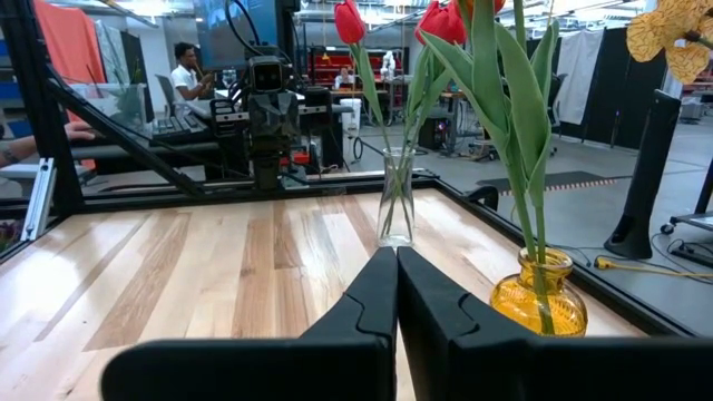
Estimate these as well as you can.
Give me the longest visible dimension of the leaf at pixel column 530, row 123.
7.4 cm.
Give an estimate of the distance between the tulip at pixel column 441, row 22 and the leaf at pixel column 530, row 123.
24.8 cm.
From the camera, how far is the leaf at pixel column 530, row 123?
20.4 cm.
